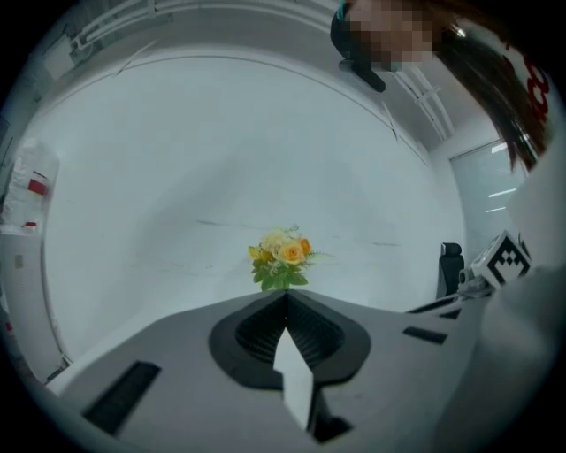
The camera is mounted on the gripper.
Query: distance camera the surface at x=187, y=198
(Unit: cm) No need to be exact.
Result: 31
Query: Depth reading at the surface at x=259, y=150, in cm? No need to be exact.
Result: 39
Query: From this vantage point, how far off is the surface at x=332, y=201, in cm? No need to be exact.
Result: 47
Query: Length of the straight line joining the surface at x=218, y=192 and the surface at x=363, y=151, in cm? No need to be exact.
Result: 68
